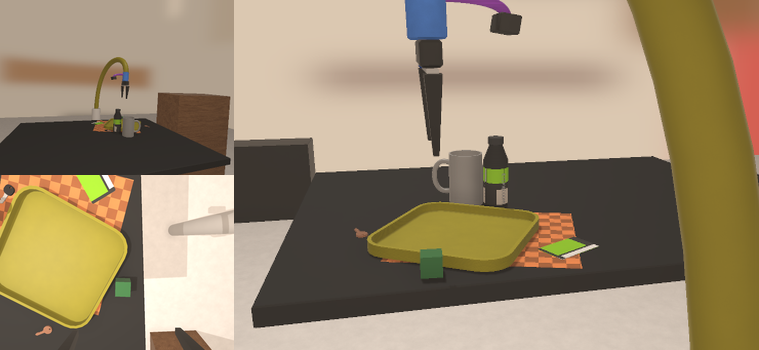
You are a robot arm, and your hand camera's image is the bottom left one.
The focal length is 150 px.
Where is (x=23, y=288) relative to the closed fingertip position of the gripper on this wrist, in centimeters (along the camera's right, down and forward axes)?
(-21.6, -1.4, 17.9)

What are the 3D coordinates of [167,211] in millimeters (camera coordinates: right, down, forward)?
(405, -407, 1212)

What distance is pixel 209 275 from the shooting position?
1.290 meters

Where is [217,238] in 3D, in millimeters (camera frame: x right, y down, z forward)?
(815, -194, 1240)

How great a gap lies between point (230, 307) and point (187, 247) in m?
0.665

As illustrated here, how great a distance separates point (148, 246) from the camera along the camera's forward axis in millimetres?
1259

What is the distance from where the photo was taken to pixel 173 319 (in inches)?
53.55

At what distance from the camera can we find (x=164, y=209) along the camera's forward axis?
1209mm

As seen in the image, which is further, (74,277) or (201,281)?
(201,281)

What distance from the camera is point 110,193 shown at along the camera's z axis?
0.996 feet

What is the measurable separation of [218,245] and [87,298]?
1.296 m

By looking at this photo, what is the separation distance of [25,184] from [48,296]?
0.234 meters

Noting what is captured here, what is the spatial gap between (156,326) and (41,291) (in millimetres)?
1266

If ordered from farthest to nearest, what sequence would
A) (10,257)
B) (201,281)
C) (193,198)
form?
(201,281), (193,198), (10,257)

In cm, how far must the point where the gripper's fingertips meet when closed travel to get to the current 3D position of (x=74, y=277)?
20.5

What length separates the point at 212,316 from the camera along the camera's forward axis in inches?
53.11

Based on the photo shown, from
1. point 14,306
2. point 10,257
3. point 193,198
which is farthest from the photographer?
point 193,198

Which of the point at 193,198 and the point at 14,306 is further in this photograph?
the point at 193,198

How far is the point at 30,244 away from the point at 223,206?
1.402m

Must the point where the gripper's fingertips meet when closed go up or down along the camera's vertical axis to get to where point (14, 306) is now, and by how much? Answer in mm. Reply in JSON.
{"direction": "down", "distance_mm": 28}

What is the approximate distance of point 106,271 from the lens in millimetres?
327

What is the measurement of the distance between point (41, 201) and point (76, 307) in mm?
236

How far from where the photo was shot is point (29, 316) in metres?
0.350

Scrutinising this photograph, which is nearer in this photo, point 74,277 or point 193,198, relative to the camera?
point 74,277

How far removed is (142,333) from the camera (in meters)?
0.353

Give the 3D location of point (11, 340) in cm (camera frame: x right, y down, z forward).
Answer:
(-25.0, 18.3, 36.1)

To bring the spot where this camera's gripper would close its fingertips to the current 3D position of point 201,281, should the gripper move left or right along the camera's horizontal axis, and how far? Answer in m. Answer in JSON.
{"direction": "right", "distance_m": 0.707}
